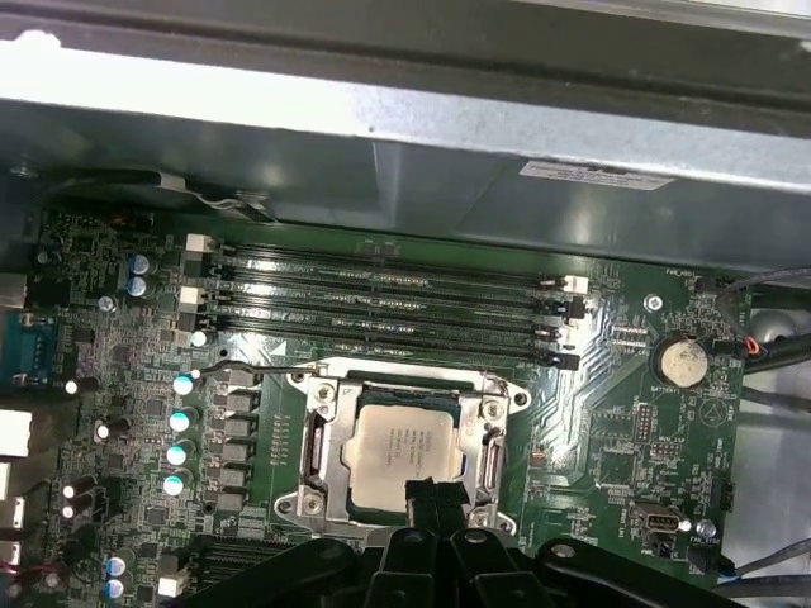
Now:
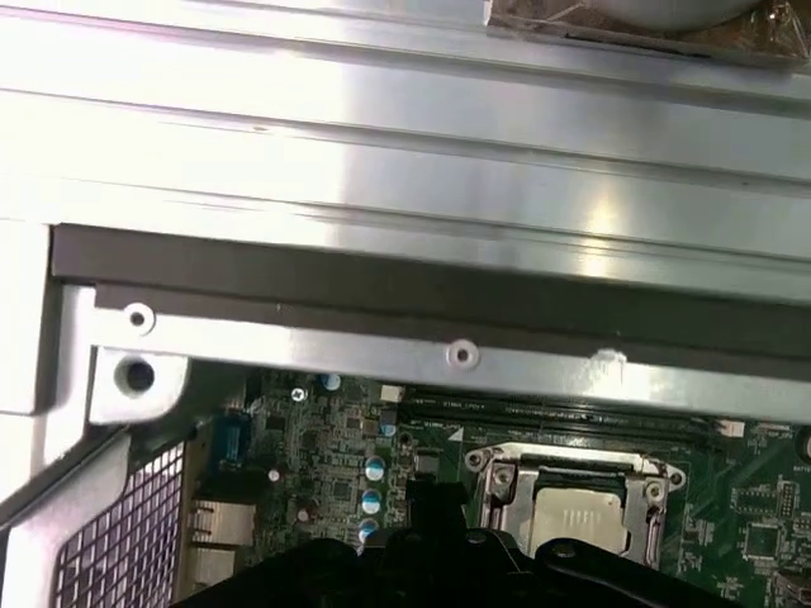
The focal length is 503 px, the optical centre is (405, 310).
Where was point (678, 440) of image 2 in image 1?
[524, 355]
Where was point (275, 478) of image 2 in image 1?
[73, 390]
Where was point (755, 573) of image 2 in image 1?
[609, 502]
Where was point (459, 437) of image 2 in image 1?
[282, 351]
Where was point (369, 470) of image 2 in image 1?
[176, 383]
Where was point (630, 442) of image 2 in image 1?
[469, 358]
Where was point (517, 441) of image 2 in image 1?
[344, 356]
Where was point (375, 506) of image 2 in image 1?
[184, 422]
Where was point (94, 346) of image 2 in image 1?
out of view
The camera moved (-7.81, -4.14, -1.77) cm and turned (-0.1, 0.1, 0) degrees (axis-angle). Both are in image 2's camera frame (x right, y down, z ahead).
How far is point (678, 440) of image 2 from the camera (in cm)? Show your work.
In image 1: (524, 355)
Lens distortion: small
With the camera's turn undone = (524, 355) rotated by (0.1, -0.1, 0) degrees = (523, 354)
Parallax in x = 523 - 678 = -155 px
Pixels from centre = 523 - 405 = 118 px
Depth = (focal length * move right - pixels from centre * move ahead) / parallax = (503 * (-7.81) - 118 * (-1.77)) / (-155) = (-3928.43 - (-208.86)) / (-155) = -3719.57 / (-155) = 24.0 cm
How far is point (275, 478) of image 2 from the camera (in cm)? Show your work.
In image 1: (73, 390)
Lens distortion: small
With the camera's turn undone = (73, 390) rotated by (0.1, -0.1, 0) degrees = (72, 389)
Parallax in x = 72 - 275 = -203 px
Pixels from centre = 72 - 405 = -333 px
Depth = (focal length * move right - pixels from centre * move ahead) / parallax = (503 * (-7.81) - (-333) * (-1.77)) / (-203) = (-3928.43 - 589.41) / (-203) = -4517.84 / (-203) = 22.3 cm
